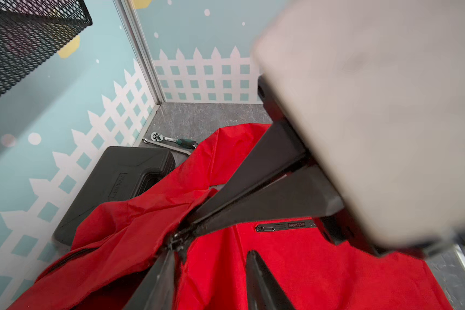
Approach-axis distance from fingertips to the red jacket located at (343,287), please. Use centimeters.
11.3 cm
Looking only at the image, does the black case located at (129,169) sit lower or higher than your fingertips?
higher
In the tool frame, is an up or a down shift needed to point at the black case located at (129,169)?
down
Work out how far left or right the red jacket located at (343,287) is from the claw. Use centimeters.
right: 21.8 cm
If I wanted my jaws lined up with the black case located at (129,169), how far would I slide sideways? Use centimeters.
left: 19.3 cm
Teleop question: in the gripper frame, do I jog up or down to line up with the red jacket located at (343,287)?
down
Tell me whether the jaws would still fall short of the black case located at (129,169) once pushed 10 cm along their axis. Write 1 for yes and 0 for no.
1
